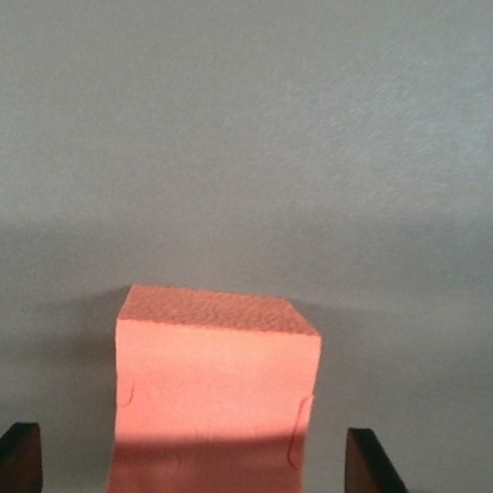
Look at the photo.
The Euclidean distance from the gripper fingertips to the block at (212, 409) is 1.3 in.
